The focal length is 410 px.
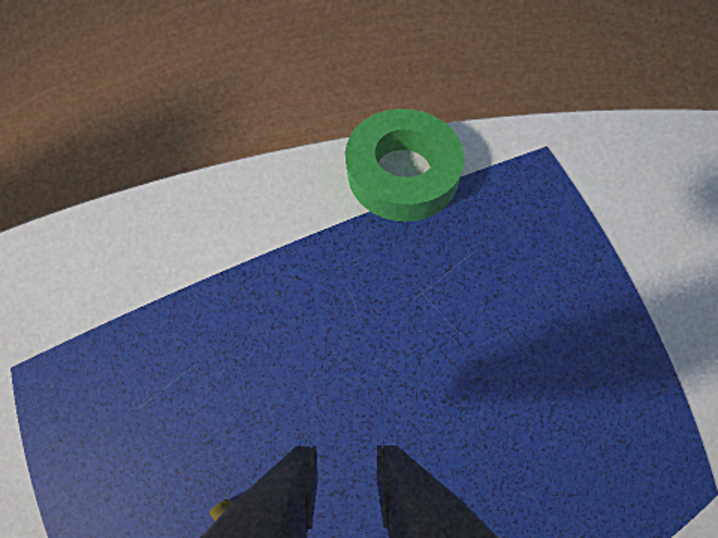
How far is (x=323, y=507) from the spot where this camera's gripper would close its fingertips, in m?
0.064

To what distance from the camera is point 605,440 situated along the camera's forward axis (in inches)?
6.68

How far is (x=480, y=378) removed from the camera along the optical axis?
186 millimetres

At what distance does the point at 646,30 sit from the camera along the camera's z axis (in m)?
1.292

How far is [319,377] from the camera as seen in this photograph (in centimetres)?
19.1

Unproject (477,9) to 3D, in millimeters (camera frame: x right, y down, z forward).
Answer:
(460, -999, 1316)

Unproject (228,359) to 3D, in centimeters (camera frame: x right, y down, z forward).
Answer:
(-6.6, 4.6, 19.6)

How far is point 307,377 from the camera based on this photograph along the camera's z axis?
0.627ft

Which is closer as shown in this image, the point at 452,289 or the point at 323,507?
the point at 323,507

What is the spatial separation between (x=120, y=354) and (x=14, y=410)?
0.336 feet

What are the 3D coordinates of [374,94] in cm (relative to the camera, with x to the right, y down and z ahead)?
(4.8, -52.7, 116.5)

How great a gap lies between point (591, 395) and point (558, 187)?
0.120 m

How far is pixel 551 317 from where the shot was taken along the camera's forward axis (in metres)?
0.194

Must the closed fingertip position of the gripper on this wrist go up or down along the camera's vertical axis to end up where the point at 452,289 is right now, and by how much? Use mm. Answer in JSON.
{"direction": "up", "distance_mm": 55}

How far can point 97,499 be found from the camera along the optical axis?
0.170m

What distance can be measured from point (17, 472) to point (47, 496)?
33 millimetres

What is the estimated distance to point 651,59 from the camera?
1.221 m

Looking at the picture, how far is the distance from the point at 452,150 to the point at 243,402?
0.554ft

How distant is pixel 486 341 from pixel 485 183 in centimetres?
9.0

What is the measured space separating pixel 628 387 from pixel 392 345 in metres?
0.130

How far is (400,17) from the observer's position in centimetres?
130.7
